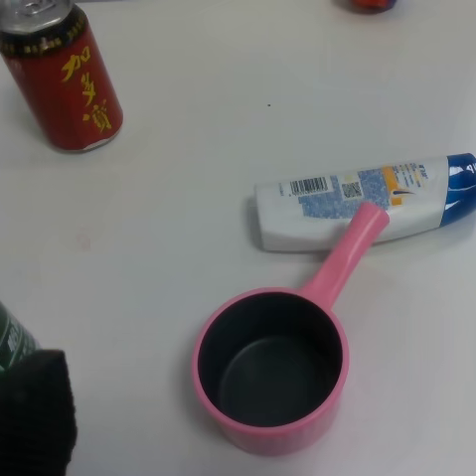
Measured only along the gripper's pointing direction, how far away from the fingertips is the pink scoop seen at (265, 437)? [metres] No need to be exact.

About 0.15 m.

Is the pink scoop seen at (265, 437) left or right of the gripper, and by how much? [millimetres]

Left 23 mm.

